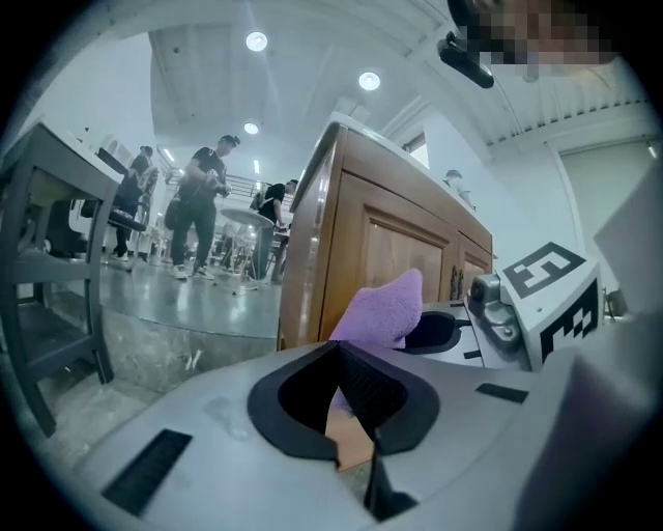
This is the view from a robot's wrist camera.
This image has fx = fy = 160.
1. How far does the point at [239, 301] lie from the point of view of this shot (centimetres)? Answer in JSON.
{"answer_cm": 90.5}
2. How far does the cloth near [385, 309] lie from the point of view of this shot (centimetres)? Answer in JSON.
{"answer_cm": 11.1}
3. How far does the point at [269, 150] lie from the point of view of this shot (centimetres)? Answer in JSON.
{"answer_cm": 506.1}
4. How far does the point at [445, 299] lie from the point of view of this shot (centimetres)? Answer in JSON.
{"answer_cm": 24.9}
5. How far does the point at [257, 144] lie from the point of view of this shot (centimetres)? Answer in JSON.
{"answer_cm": 466.0}
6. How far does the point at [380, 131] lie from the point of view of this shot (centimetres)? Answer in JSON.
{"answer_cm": 371.3}
